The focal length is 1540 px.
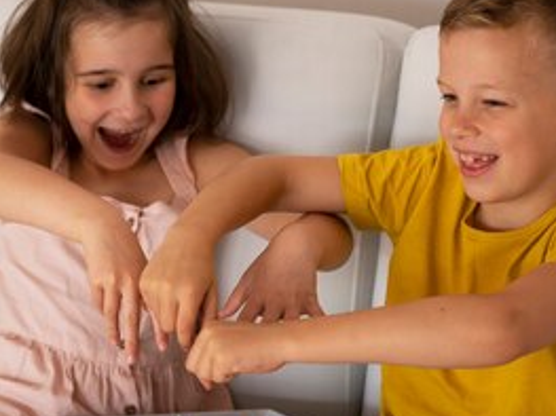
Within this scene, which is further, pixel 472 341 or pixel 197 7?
pixel 197 7

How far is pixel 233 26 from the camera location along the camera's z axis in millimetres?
2003

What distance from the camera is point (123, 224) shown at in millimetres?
1729

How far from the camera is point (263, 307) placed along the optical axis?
69.2 inches

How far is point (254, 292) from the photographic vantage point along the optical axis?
1.77 m

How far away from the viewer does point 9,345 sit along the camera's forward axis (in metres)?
1.91

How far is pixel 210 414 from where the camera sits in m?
1.76

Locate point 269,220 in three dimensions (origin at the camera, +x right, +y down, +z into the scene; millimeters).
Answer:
(-10, 16, 1893)

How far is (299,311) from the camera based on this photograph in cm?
176

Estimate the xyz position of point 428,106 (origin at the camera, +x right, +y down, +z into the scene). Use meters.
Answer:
(0.18, -0.12, 1.88)

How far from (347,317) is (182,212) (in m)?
0.38

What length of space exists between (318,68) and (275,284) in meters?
0.32

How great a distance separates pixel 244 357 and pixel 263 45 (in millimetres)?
563

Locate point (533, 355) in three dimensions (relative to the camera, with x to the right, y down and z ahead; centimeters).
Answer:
(28, 16, 169)

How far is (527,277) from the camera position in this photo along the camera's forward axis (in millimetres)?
1563

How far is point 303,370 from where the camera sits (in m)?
1.96

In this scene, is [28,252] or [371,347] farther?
[28,252]

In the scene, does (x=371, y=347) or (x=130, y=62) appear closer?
(x=371, y=347)

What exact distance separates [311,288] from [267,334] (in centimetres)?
22

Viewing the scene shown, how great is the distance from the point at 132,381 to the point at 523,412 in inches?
19.3

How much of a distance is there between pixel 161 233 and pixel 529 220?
463 millimetres
